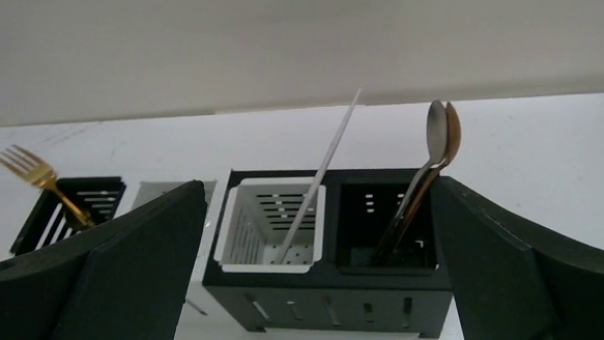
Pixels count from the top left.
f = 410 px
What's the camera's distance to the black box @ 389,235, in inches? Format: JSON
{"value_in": 13.9}

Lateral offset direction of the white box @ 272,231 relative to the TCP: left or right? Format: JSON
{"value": "left"}

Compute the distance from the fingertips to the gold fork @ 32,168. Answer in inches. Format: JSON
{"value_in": 14.3}

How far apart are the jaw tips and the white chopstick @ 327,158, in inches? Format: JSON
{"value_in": 7.6}

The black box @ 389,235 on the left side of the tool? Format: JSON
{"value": false}

